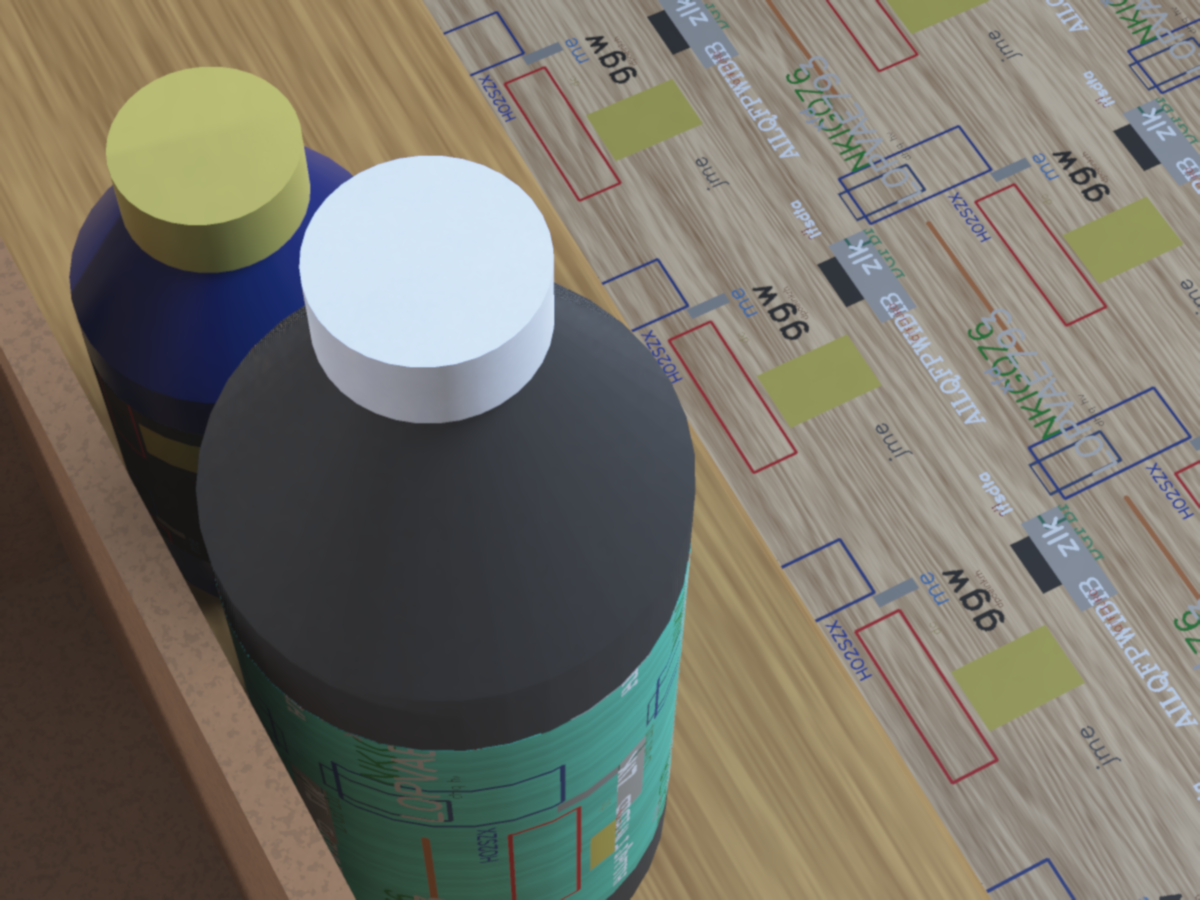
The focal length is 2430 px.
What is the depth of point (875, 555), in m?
1.23
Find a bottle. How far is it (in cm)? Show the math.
Location: (456, 549)
Edge pixels: (200, 528), (691, 528)
Size in pixels = 691 - 200 = 491 px
Physical size ≈ 6.6 cm
Distance from the camera = focal length × physical size / size in pixels = 2430 × 6.6 / 491 = 32.7 cm
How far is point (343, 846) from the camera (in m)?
0.38
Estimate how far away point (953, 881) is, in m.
0.43
